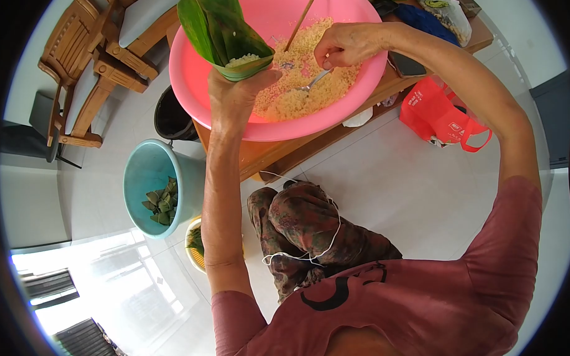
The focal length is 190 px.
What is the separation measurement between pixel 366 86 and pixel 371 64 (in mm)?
37

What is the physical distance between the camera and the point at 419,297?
0.440 ft

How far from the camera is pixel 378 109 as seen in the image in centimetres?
64.8

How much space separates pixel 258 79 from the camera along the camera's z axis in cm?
18.8

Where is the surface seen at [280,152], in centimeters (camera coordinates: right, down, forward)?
(-0.8, -4.7, 35.8)

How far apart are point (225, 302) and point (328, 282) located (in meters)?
0.171

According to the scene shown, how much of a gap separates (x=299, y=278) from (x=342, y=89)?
427mm

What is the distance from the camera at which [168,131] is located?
0.592 metres

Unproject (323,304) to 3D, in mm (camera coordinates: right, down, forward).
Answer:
(58, 196, 245)

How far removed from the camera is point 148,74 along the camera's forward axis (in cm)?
88.0

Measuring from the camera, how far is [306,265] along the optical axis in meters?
0.431

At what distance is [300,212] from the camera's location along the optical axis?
1.209 feet

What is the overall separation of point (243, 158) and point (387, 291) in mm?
311

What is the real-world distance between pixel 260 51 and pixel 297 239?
0.341 m

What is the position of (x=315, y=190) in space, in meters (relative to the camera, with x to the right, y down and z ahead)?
(0.071, 0.030, 0.445)

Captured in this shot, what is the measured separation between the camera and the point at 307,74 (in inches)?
12.70

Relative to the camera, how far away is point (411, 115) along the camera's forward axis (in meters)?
0.631
